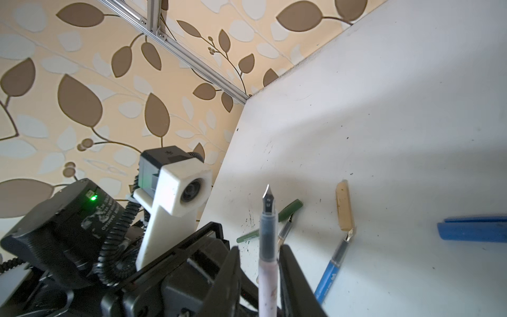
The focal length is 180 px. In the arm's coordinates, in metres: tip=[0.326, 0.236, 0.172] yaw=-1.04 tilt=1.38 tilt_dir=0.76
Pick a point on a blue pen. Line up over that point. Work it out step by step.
Blue pen: at (335, 263)
Where the gripper would land: (266, 257)
Offset right in the image ≈ -0.039 m, ignoring height (the point only appears right of the landing spot because of the viewpoint)
Offset up in the image ≈ 0.033 m, ignoring height (the point only appears below the landing spot because of the viewpoint)
Image right, in the arm's axes = (cos(yaw), sin(yaw)) = (cos(-1.04), sin(-1.04)) = (0.506, -0.862)
Image up, in the arm's axes = (-sin(yaw), cos(yaw)) = (0.862, 0.506)
Move = offset right × image right + offset up × image up = -0.039 × (0.506, -0.862) + 0.033 × (0.862, 0.506) = (0.009, 0.050) m
Target = tip + move = (0.326, 0.236) + (0.009, 0.050) = (0.335, 0.286) m
Distance to move = √(0.009² + 0.050²) = 0.051 m
Lined up already (within 0.02 m)? 0.051 ≥ 0.02, so no
